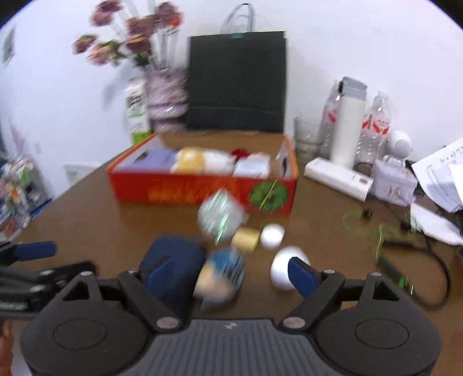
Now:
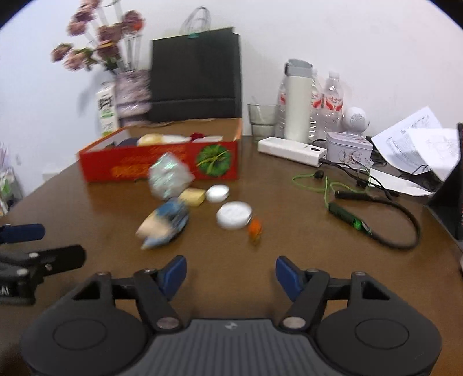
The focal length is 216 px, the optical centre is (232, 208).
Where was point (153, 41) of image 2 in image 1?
[191, 38]
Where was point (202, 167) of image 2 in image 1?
[255, 204]
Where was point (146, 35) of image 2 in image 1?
[183, 31]
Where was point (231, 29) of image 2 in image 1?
[281, 34]
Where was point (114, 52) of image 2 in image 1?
[146, 47]
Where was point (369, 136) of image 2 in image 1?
[410, 162]
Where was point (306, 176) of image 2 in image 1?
[355, 216]
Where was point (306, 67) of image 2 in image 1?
[361, 89]
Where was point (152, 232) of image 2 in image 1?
[211, 292]
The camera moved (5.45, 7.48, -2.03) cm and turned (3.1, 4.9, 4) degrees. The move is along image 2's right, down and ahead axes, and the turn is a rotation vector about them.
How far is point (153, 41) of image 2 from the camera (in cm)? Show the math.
Same point in image 1: (191, 38)
Lens distortion: too large to triangulate
Depth ≈ 44.4 cm
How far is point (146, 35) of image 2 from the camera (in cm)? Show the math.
Same point in image 1: (183, 31)
Lens distortion: too large to triangulate
Depth ≈ 50.2 cm
